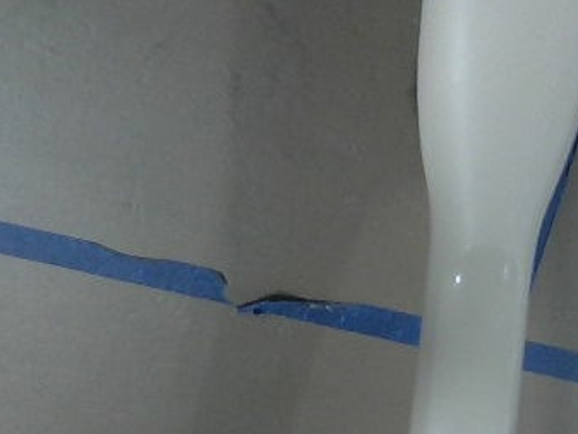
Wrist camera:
What depth would a depth sensor at the camera report for the spot at (558, 230)?
(A) 22.1 centimetres
(B) 13.4 centimetres
-> (A) 22.1 centimetres
Camera distance of the spot at (237, 38)?
(A) 21.6 centimetres
(B) 45.3 centimetres
(C) 95.2 centimetres
(D) 10.3 centimetres
-> (A) 21.6 centimetres
Along the viewing direction, how far away is the spot at (259, 220)?
(A) 23.1 centimetres
(B) 39.8 centimetres
-> (A) 23.1 centimetres
